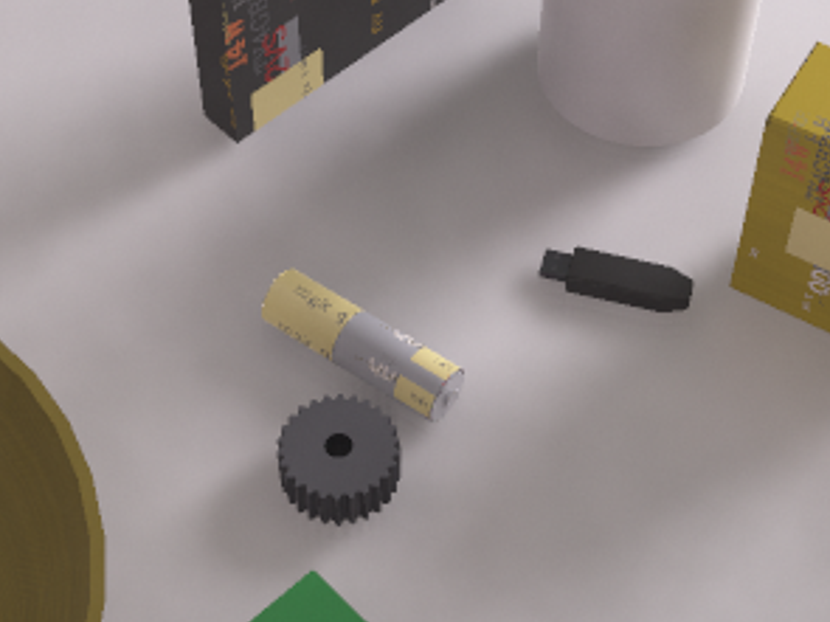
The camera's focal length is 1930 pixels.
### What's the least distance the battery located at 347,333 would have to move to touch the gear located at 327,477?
0.7 cm

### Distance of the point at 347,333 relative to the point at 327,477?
3.8 cm

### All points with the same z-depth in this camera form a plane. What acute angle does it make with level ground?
36°

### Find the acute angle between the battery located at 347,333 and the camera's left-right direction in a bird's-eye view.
36°

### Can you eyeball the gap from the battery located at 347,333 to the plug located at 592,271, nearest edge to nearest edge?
3.7 cm

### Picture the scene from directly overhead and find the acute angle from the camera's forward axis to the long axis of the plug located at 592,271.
74°

